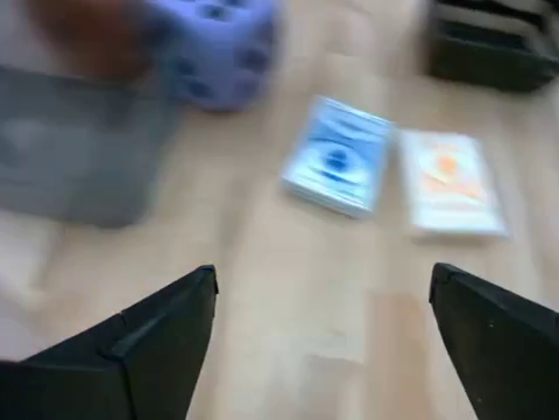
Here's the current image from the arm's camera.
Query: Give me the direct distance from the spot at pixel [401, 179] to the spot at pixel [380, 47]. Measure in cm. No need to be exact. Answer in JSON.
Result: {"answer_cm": 17}
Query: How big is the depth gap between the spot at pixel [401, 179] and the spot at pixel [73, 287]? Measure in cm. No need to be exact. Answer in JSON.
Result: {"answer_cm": 6}
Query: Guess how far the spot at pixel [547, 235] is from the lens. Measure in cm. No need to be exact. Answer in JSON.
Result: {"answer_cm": 29}
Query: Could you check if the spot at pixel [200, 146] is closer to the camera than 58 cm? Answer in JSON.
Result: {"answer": true}
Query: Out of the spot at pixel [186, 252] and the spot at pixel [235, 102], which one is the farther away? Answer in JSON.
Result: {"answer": "spot at pixel [235, 102]"}
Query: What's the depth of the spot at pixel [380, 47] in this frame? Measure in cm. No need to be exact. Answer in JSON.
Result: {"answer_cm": 39}
